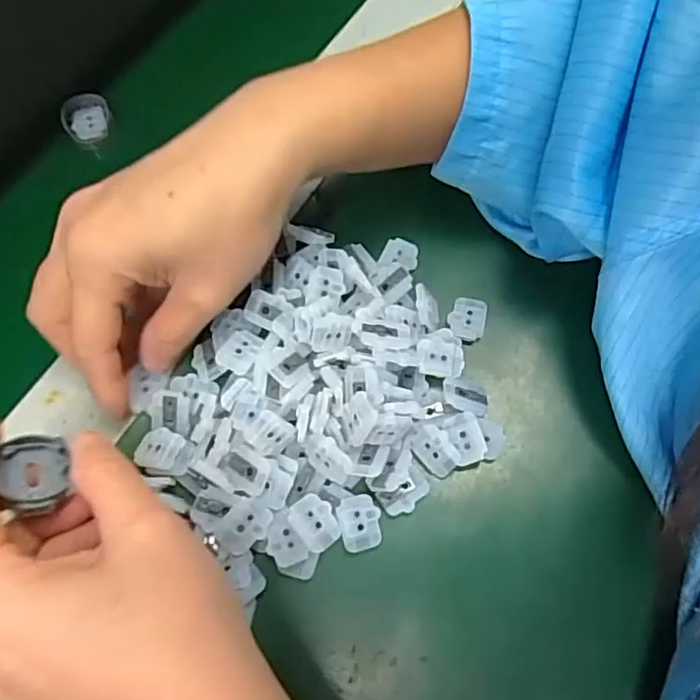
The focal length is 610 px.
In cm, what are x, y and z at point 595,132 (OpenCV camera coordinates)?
(9.7, -8.5, 24.0)

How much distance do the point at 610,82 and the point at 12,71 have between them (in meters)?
0.88

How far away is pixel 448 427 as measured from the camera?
264mm

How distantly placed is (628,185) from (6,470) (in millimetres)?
251

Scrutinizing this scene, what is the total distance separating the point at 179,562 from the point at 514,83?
0.730 feet

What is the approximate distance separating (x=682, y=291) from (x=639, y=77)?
0.08 m

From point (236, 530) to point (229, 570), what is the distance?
0.054ft

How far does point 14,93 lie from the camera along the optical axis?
34.77 inches

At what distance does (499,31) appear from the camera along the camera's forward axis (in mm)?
252

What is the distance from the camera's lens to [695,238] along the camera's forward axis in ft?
0.74

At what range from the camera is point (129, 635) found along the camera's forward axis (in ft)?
0.56

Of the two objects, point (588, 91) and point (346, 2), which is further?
point (346, 2)

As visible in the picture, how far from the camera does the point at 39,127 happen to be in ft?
3.05

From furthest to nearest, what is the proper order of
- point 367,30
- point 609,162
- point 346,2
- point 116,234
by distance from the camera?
point 346,2
point 367,30
point 609,162
point 116,234

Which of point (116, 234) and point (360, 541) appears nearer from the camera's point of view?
point (116, 234)

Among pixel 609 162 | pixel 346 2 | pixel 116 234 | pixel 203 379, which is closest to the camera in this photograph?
pixel 116 234

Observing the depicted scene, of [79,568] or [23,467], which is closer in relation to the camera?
[79,568]

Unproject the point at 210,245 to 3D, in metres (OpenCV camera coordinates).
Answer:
(-0.051, -0.038, 0.231)

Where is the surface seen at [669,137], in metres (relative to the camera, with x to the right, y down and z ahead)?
(0.114, -0.076, 0.217)

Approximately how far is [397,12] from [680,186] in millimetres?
232

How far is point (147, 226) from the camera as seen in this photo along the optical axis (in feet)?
0.73

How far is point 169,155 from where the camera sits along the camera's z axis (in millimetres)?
233

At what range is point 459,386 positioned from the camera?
270 millimetres
